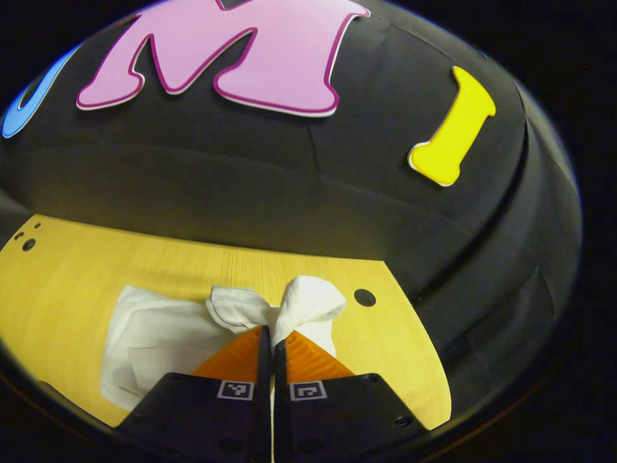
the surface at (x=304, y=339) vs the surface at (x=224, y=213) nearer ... The surface at (x=304, y=339)
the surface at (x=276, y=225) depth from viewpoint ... 33.3 cm
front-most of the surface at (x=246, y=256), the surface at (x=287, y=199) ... The surface at (x=287, y=199)
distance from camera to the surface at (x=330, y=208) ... 32.1 cm
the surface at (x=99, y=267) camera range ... 22.8 cm
